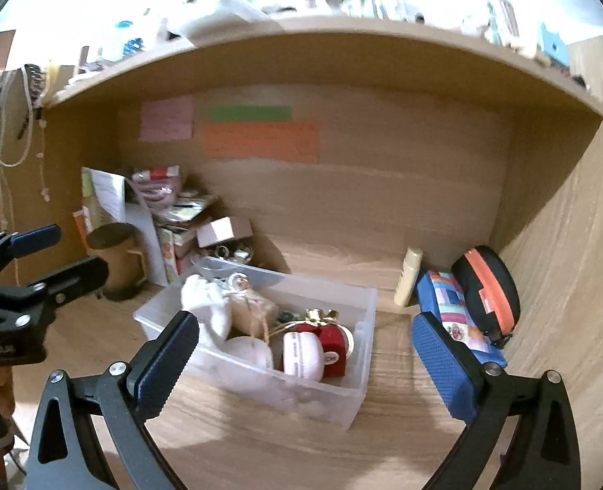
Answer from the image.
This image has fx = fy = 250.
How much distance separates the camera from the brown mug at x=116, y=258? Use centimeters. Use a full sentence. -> The brown mug at x=116, y=258 sits 32.8 cm from the camera.
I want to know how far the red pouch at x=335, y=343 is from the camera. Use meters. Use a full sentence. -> The range from the camera to the red pouch at x=335, y=343 is 0.284 m.
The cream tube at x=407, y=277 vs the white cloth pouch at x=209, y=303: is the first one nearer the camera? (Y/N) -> N.
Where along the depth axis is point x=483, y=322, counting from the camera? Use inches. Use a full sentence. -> Relative to the camera, point x=483, y=322 sits at a depth of 9.8 in.
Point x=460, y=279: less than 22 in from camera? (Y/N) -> Y.
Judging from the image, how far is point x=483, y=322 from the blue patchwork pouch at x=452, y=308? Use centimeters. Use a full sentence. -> The distance from point x=483, y=322 to the blue patchwork pouch at x=452, y=308 is 5.2 cm.
